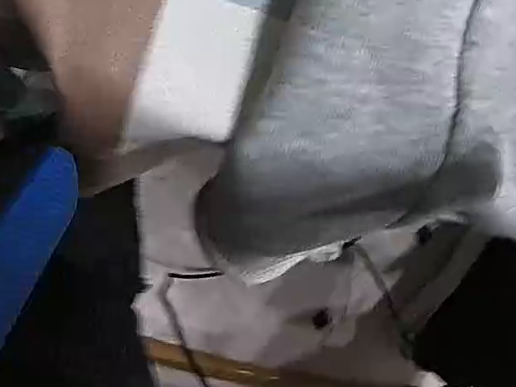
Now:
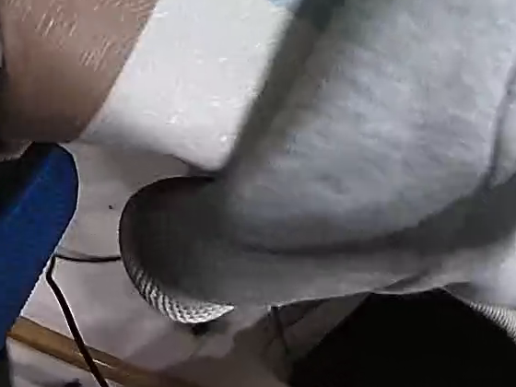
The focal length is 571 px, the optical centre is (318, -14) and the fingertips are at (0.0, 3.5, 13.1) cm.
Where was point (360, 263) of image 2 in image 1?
[362, 205]
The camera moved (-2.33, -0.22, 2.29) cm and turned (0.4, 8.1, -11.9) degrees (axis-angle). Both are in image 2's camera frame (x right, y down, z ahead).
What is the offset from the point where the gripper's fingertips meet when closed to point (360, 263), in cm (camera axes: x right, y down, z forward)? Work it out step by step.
Match in image 1: (362, 205)
Lens distortion: large, but it mostly cancels out here
With the camera's turn undone = (362, 205) rotated by (-0.4, -8.1, 11.9) degrees = (235, 207)
Parallax in x = 235 − 360 = -125 px
Pixels from centre = 235 − 318 = -83 px
Depth = (focal length × move right − pixels from centre × move ahead) / parallax = (571 × (-2.33) − (-83) × 2.29) / (-125) = (-1330.43 − (-190.07)) / (-125) = -1140.36 / (-125) = 9.1 cm
Right of the camera ≈ 0.7 cm
Down from the camera ≈ 4.8 cm
Offset = (right, down, depth) − fingertips = (0.7, 4.8, 9.1) − (0.0, 3.5, 13.1) = (0.7, 1.3, -4.0) cm
Between the fingers? maybe
